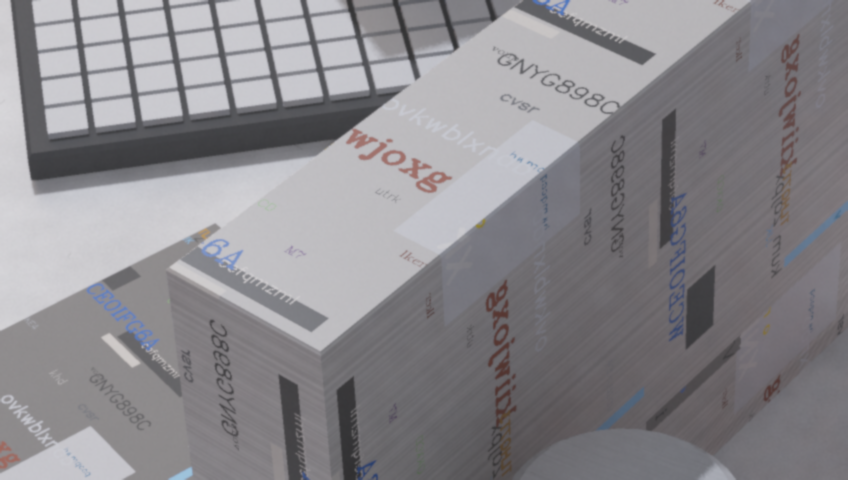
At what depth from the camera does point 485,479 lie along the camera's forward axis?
0.90 m

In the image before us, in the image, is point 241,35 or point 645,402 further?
point 241,35

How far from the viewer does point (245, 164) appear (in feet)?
3.80

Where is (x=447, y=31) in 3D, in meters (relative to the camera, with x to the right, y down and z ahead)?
(0.010, -0.086, 1.193)

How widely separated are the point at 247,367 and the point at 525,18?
15.8 centimetres

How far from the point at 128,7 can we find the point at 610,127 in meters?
0.40

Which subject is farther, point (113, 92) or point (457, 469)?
point (113, 92)

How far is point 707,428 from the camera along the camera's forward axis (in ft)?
3.31

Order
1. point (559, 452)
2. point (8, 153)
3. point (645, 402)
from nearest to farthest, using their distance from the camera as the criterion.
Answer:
1. point (559, 452)
2. point (645, 402)
3. point (8, 153)

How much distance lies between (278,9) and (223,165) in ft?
0.28

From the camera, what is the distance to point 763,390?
1.03 metres

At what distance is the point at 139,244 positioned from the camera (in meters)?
1.12

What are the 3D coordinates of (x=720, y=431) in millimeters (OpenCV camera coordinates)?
(105, 68, 1019)

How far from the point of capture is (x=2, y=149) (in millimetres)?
1172

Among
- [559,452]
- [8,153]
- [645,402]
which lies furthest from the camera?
[8,153]

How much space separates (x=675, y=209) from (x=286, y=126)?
0.901 ft

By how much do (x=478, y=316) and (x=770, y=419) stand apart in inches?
8.65

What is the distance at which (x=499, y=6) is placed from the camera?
1205mm

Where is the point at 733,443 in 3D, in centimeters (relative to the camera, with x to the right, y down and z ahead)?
(11.0, 7.3, 102.8)

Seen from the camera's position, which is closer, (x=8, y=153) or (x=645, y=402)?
(x=645, y=402)

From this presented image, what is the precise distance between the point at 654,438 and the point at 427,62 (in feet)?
1.11

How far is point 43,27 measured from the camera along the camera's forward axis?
47.48 inches

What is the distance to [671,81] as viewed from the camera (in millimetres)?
885
